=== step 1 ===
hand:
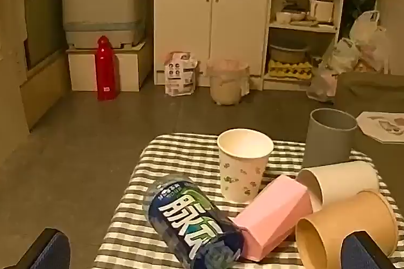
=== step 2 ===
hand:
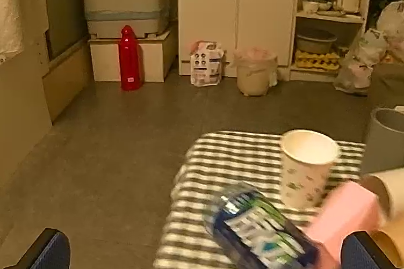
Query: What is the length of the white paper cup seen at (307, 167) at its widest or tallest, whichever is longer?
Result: 3.9 inches
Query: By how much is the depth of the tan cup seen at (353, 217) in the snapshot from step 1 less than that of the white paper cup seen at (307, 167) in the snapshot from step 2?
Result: 2.1 inches
